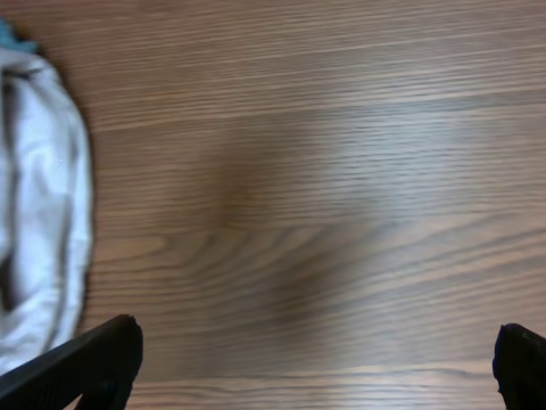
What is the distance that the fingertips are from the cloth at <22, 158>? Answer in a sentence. The gap from the gripper tips to the cloth at <22, 158> is around 27.1 cm.
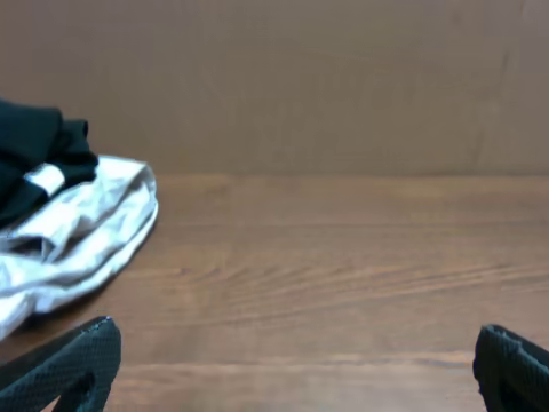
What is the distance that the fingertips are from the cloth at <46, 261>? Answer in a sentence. The gap from the gripper tips to the cloth at <46, 261> is around 30.2 cm.
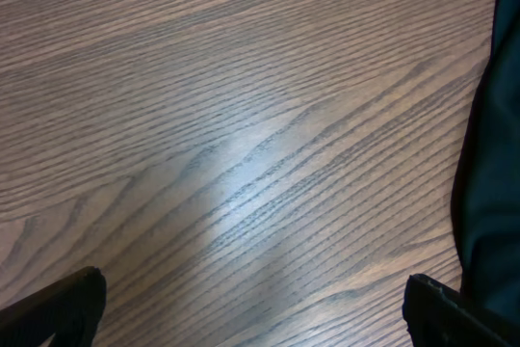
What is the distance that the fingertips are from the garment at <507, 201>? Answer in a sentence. The gap from the gripper tips to the garment at <507, 201> is around 23.5 cm.
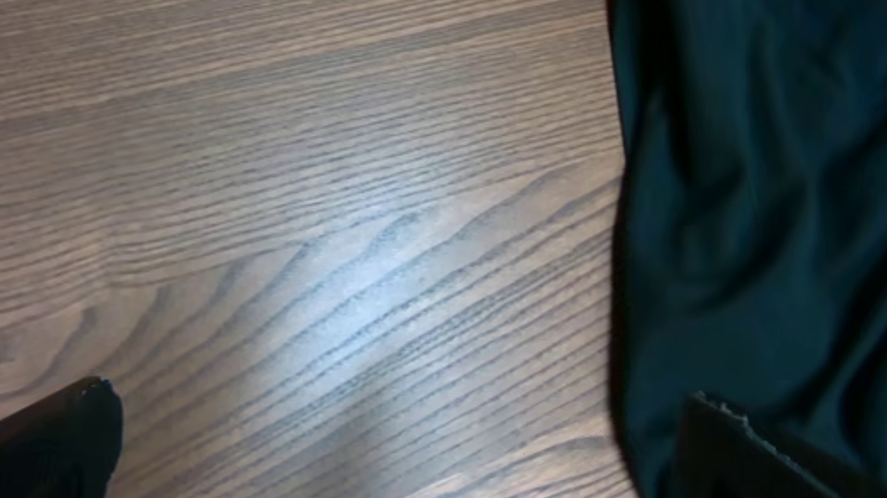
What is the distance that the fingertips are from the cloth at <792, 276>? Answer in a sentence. The gap from the gripper tips to the cloth at <792, 276> is around 30.0 cm.
